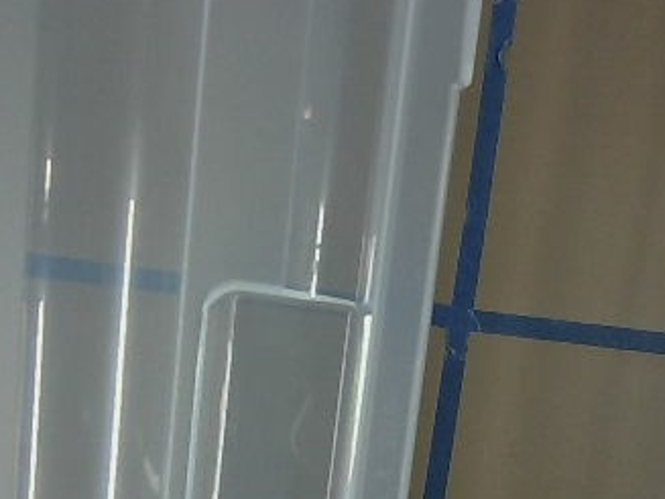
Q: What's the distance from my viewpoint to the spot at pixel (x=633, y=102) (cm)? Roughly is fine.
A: 41 cm
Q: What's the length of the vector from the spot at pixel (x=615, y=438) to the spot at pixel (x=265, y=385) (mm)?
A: 163 mm
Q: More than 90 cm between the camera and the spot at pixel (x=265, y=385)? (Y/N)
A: N
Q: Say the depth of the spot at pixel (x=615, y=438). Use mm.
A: 422 mm
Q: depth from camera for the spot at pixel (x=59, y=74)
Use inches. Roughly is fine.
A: 16 in
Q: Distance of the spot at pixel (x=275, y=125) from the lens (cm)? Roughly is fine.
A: 41 cm
